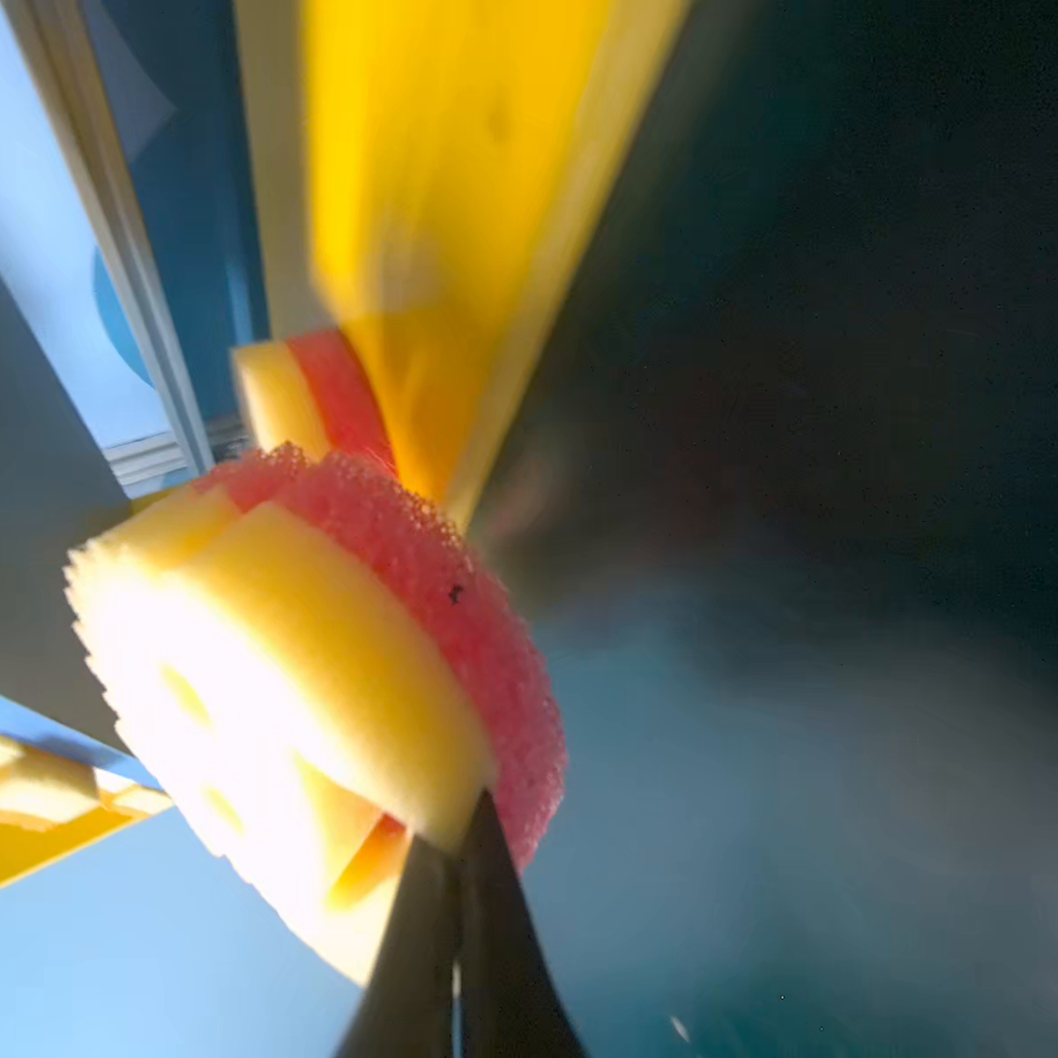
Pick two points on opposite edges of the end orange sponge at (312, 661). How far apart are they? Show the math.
Physical size ≈ 6.6 cm
Edge pixels: (189, 486), (443, 846)
Apparent size = √((443 - 189)² + (846 - 486)²) = 441 px
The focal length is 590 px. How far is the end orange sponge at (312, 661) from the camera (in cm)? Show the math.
Distance from the camera = focal length · physical size / apparent size = 590 · 6.6 / 441 = 8.8 cm
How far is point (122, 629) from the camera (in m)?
0.107
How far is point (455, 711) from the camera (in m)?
0.086
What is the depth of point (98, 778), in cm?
23.4
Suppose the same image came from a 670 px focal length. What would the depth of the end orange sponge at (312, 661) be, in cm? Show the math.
Distance from the camera = focal length · physical size / apparent size = 670 · 6.6 / 441 = 10.0 cm
